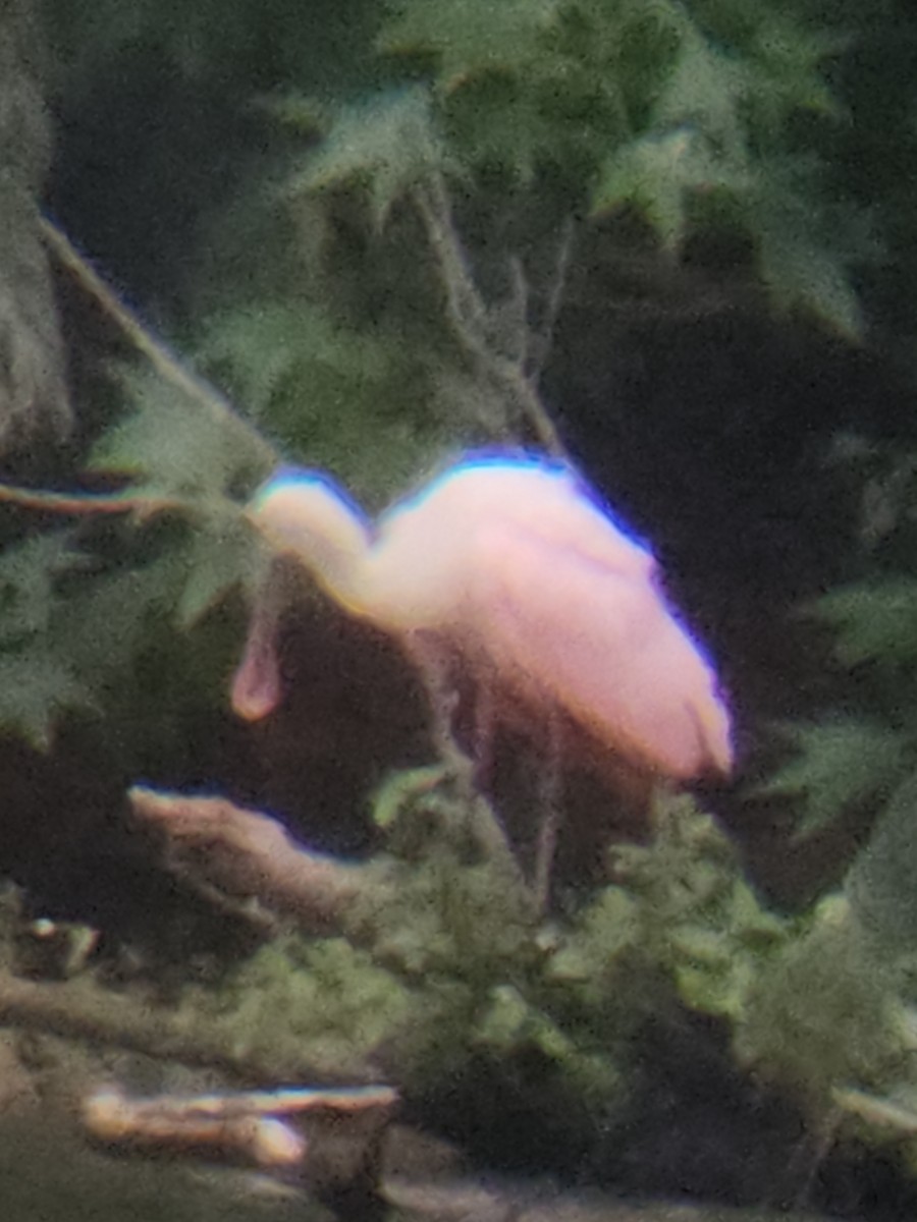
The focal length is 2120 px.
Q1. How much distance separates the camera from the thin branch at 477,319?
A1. About 183cm

